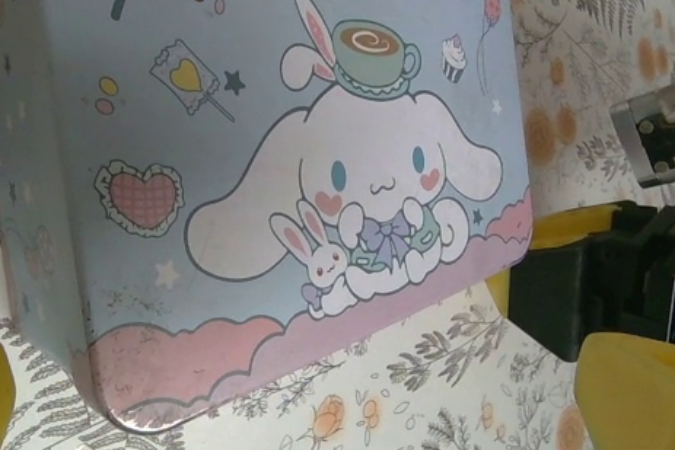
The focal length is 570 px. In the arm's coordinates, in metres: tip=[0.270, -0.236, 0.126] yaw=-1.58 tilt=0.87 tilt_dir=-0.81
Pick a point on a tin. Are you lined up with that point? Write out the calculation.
Tin: at (247, 125)
Where the gripper would land if lowered straight down: (182, 330)
Offset right in the picture ≈ 0.016 m
Offset up in the picture ≈ 0.045 m
Picture right, in the arm's axes = (cos(yaw), sin(yaw)) = (cos(-1.58), sin(-1.58)) = (-0.009, -1.000)
Picture up, in the arm's axes = (-sin(yaw), cos(yaw)) = (1.000, -0.009)
Move = offset right × picture right + offset up × picture up = 0.016 × (-0.009, -1.000) + 0.045 × (1.000, -0.009) = (0.045, -0.016) m
Target = tip + move = (0.270, -0.236) + (0.045, -0.016) = (0.315, -0.252) m
Distance to move = √(0.045² + (-0.016)²) = 0.048 m
Lined up (within 0.02 m)? 0.048 ≥ 0.02, so no
